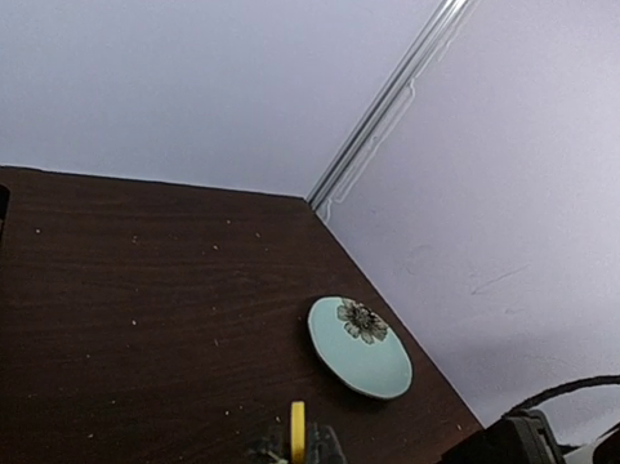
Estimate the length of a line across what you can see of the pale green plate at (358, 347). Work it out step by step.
Real span ≈ 19.8 cm
Opposite edges: (314, 302), (403, 392)
Span in the image = √((403 - 314)² + (392 - 302)²) = 127 px
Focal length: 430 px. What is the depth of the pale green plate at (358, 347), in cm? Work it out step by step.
Distance from the camera = focal length × real span / span in the image = 430 × 19.8 / 127 = 67.0 cm
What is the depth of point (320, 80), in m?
0.790
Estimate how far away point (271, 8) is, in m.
0.627
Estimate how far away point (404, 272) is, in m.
0.882
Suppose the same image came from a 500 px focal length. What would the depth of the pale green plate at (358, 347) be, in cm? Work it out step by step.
Distance from the camera = focal length × real span / span in the image = 500 × 19.8 / 127 = 78.0 cm
